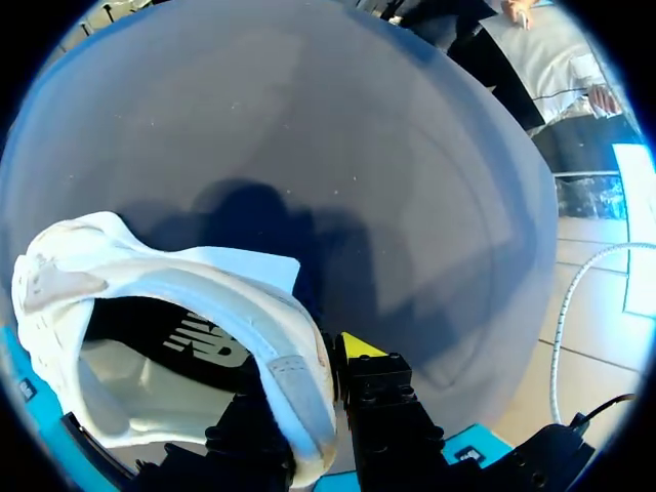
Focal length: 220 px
Of point [163, 199] and point [428, 104], the one in front from the camera's view is point [163, 199].
Point [442, 107] and point [486, 295] are 9.4 in apart.
The distance between the lens and point [285, 218] is 5.9 in.
Point [395, 91] lies at roughly 6.6 in from the camera.
